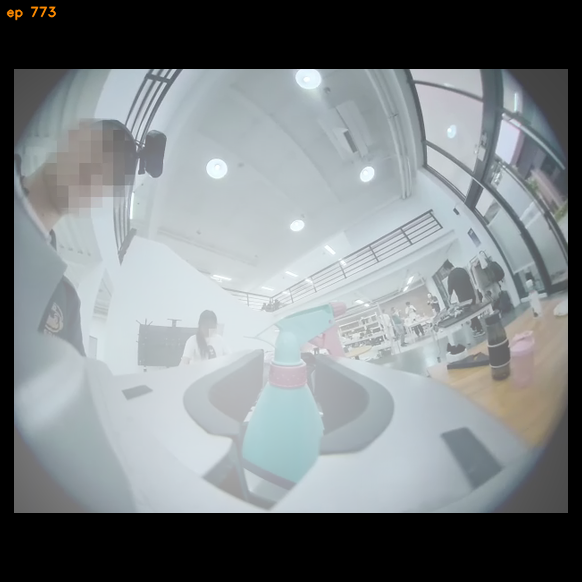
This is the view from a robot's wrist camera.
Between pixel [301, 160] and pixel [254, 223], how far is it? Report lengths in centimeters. 236 cm.
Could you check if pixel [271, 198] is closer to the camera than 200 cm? Nope.
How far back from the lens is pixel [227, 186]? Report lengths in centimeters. 291 cm.
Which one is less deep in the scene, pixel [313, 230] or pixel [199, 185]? Pixel [199, 185].
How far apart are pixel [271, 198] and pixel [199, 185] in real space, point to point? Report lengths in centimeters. 211 cm.
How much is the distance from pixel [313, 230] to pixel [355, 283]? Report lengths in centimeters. 246 cm.
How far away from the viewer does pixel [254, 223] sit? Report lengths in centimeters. 410 cm.
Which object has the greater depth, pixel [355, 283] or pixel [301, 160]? Pixel [355, 283].
